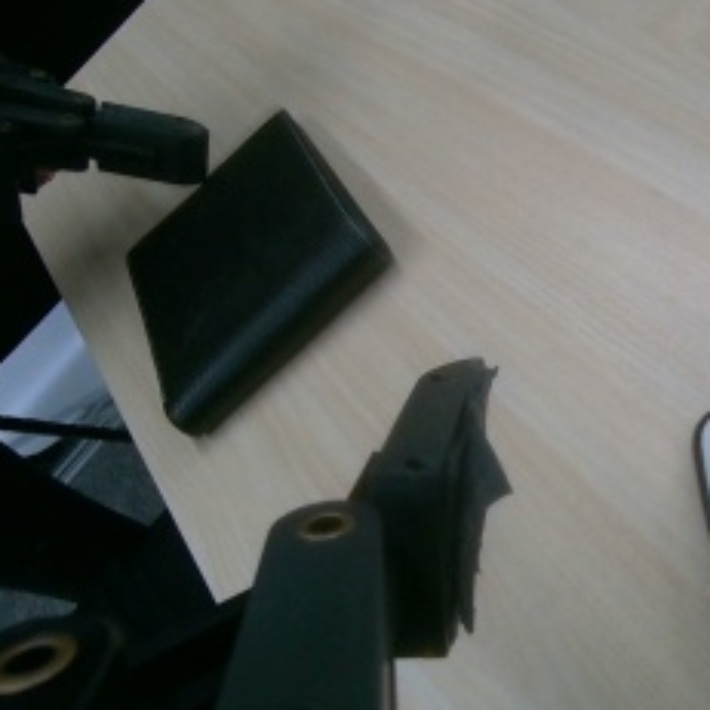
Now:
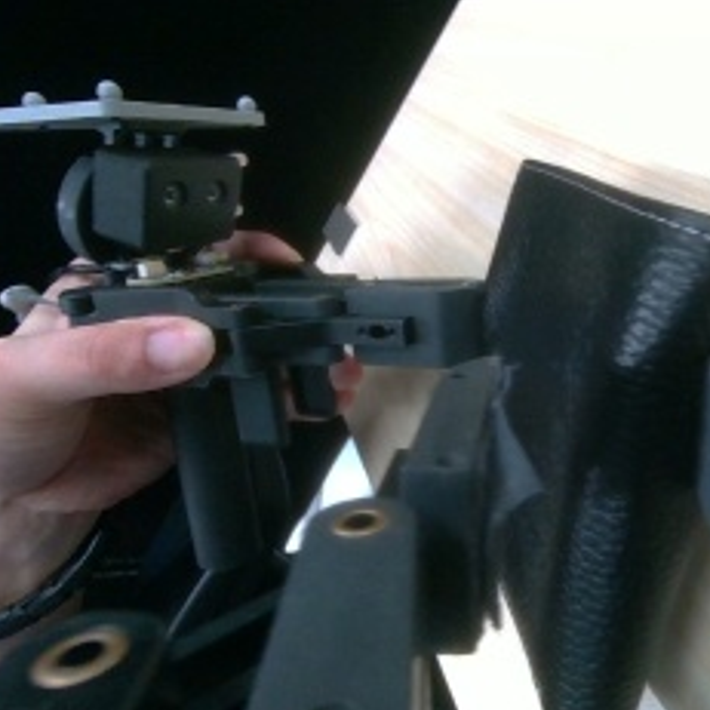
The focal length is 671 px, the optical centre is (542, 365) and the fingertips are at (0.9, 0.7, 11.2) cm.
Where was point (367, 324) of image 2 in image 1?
[118, 149]
